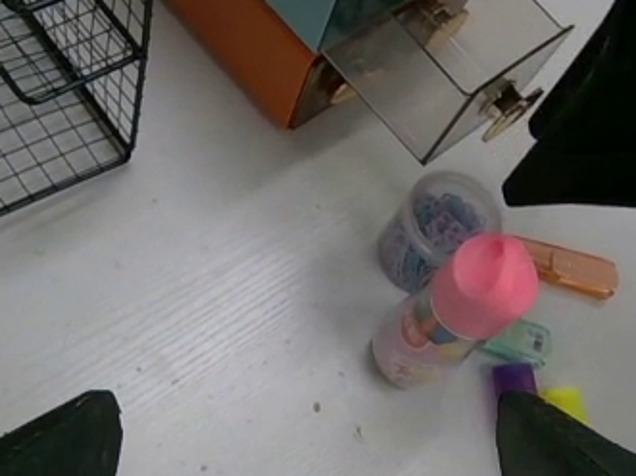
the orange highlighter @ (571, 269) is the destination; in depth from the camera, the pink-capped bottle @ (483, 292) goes farther
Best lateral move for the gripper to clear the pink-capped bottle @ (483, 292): left.
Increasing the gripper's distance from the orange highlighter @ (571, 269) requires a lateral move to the left.
